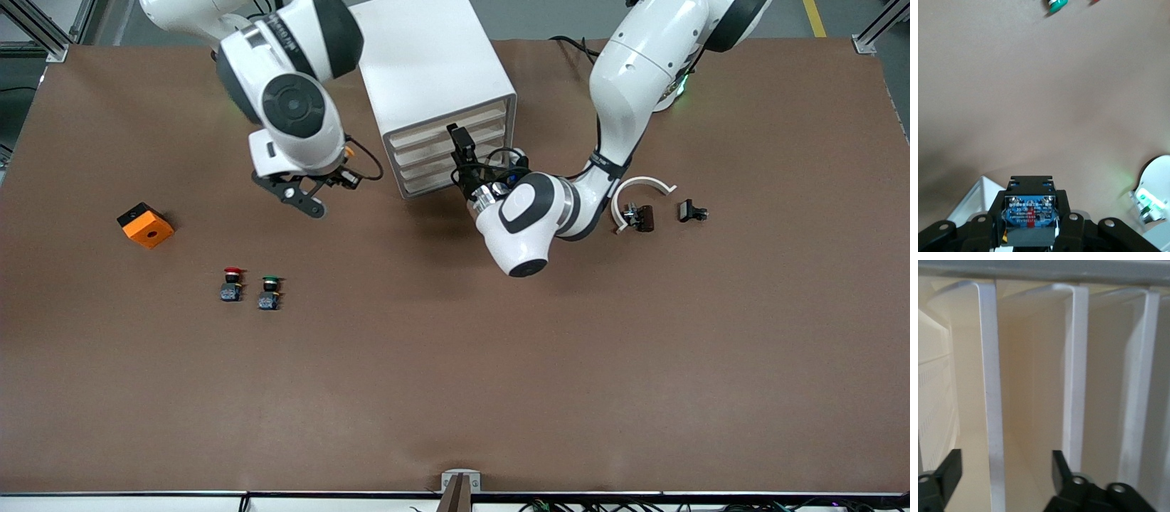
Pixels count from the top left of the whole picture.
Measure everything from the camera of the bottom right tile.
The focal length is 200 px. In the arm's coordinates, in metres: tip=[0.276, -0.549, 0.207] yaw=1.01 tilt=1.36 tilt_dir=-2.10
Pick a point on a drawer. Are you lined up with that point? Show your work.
Drawer: at (991, 391)
Spot straight below the gripper: (1075, 456)
Gap right in the picture ≈ 0.015 m, ignoring height (the point only appears left of the landing spot because of the viewpoint)
Gap up in the picture ≈ 0.061 m
Picture right, in the arm's axes = (cos(yaw), sin(yaw)) = (cos(1.01), sin(1.01)) = (0.532, 0.847)
Picture up, in the arm's axes = (-sin(yaw), cos(yaw)) = (-0.847, 0.532)
Move = gap right × picture right + gap up × picture up = 0.015 × (0.532, 0.847) + 0.061 × (-0.847, 0.532) = (-0.044, 0.045) m
Target = tip + move = (0.276, -0.549) + (-0.044, 0.045) = (0.232, -0.504) m
Length of the move = √((-0.044)² + 0.045²) = 0.063 m
Lined up (within 0.02 m)? 0.063 ≥ 0.02, so no
